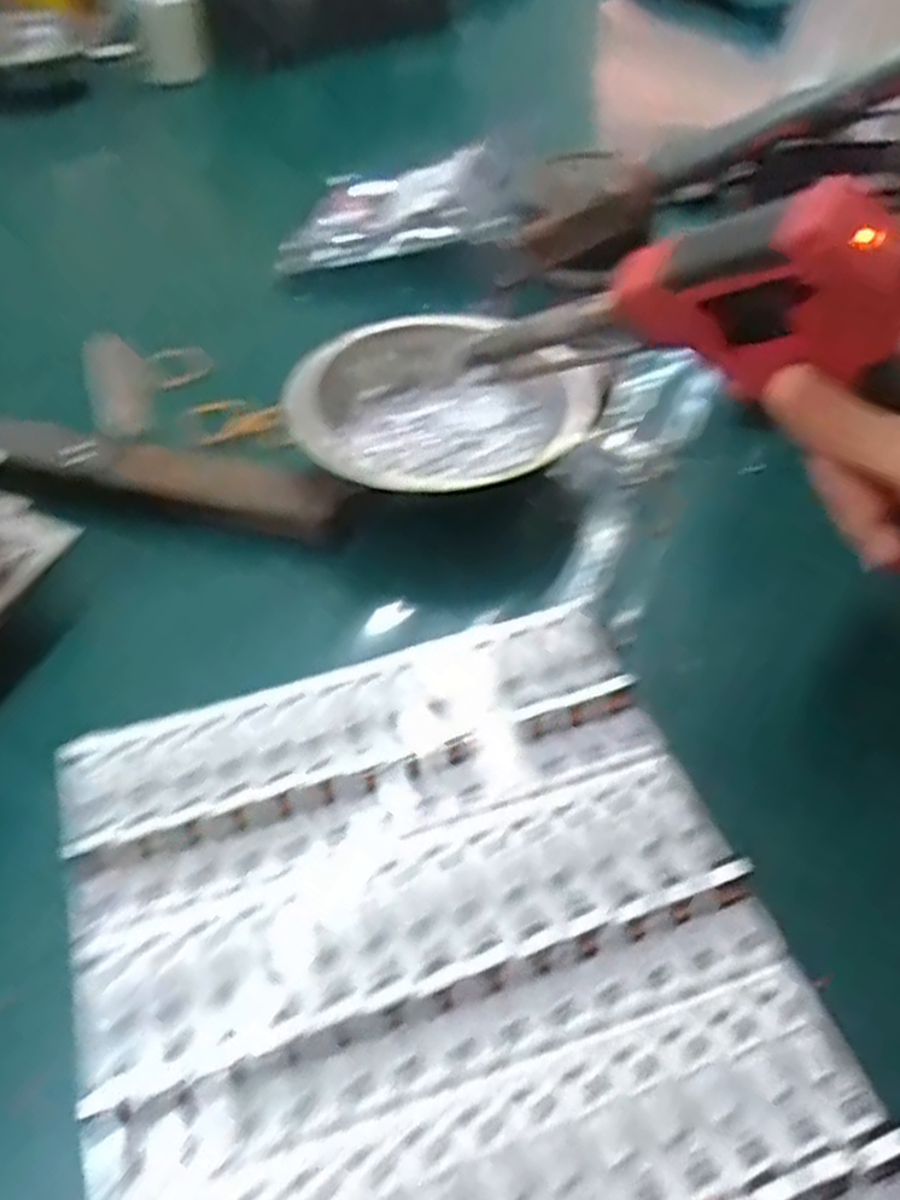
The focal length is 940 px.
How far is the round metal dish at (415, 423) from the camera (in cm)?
42.1
